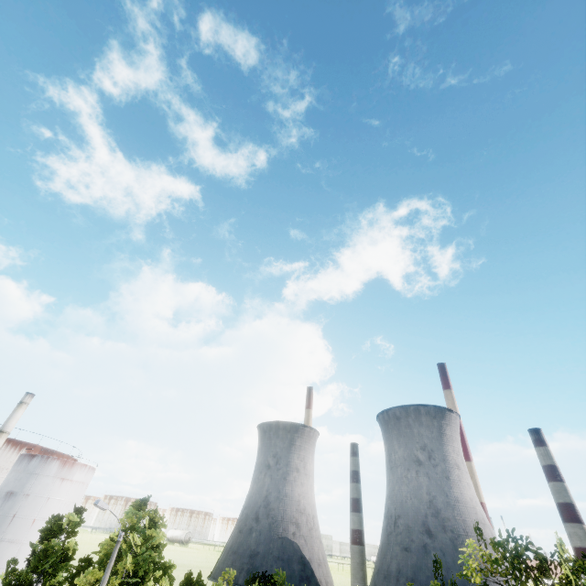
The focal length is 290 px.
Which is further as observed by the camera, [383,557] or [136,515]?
[383,557]

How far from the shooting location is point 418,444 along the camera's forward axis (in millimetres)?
79875

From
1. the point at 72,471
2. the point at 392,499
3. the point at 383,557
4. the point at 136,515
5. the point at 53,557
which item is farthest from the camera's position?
the point at 392,499

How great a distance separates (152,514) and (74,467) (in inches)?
1733

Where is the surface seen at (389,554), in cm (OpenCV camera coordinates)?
(2246, 6078, 6812)

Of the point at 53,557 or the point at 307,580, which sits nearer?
the point at 53,557

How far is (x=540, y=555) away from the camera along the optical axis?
10938 millimetres

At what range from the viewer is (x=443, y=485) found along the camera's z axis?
237 feet

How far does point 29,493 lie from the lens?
158ft

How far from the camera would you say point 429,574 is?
60.2 meters

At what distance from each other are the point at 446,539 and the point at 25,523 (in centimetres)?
7988

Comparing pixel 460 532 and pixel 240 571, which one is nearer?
pixel 460 532

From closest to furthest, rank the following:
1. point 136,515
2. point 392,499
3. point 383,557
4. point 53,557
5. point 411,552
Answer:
point 136,515 → point 53,557 → point 411,552 → point 383,557 → point 392,499

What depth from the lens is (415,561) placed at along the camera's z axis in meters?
63.1

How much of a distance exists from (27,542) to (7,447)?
1567 inches

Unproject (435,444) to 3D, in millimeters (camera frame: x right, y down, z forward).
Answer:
(38419, 40890, 79062)

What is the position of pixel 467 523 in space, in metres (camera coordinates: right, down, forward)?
(39.59, 52.26, 66.50)

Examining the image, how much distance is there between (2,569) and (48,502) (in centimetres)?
836

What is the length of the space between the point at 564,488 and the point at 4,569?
107272 mm

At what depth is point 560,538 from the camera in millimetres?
11031

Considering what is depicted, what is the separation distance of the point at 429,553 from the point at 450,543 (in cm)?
492

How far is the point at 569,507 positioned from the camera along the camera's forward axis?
6462 cm

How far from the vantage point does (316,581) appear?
79.7 meters
